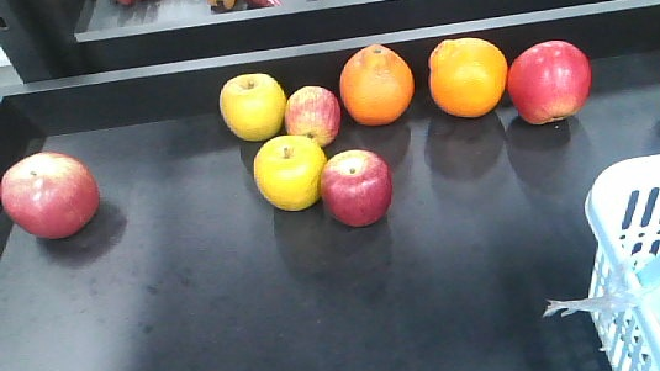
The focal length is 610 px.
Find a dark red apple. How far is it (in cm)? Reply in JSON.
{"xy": [354, 176], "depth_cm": 61.2}
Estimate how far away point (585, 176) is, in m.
0.672
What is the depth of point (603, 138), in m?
0.712
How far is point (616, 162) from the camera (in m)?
0.685
